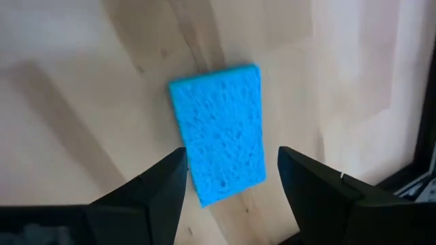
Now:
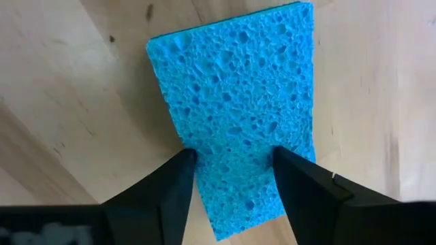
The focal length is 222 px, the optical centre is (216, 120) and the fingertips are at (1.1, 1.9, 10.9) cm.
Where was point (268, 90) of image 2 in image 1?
[236, 113]
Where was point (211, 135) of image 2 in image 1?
[203, 139]
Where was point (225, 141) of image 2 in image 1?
[211, 143]
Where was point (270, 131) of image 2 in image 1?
[237, 137]
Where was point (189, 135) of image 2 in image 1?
[191, 140]
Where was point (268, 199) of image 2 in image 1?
[235, 179]
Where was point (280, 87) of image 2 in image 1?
[243, 111]
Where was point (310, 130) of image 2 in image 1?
[261, 135]
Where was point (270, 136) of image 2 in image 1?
[236, 140]
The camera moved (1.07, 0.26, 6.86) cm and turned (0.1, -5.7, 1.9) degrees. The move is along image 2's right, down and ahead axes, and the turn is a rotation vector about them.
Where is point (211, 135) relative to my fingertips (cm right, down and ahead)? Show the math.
In image 1: (203, 139)
Lens distortion: small, but there's too little parallax to triangulate reliably
Depth ≈ 9.3 cm
Right of the camera = (x − centre x) × depth ÷ focal length = (211 − 216) × 9.3 ÷ 222 = -0.2 cm
Down from the camera = (y − centre y) × depth ÷ focal length = (135 − 120) × 9.3 ÷ 222 = 0.6 cm
From the fingertips = (right, down, depth) − fingertips = (-0.2, 0.6, 9.3) − (1.1, 1.9, 10.9) = (-1.3, -1.3, -1.6) cm
If I closed now, would that point be between the fingertips? maybe
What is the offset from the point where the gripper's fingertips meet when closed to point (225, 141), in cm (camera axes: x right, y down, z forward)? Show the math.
In image 1: (211, 143)
Lens distortion: small
Without the rotation = (211, 143) rotated by (-0.1, 5.7, -1.9) degrees = (234, 143)
Parallax in x = 234 − 225 = 9 px, too small to triangulate
Depth ≈ 9.5 cm
Right of the camera = (x − centre x) × depth ÷ focal length = (225 − 216) × 9.5 ÷ 222 = 0.4 cm
Down from the camera = (y − centre y) × depth ÷ focal length = (141 − 120) × 9.5 ÷ 222 = 0.9 cm
From the fingertips = (right, down, depth) − fingertips = (0.4, 0.9, 9.5) − (1.1, 1.9, 10.9) = (-0.7, -1.0, -1.4) cm
If I closed now, would that point be between the fingertips? maybe
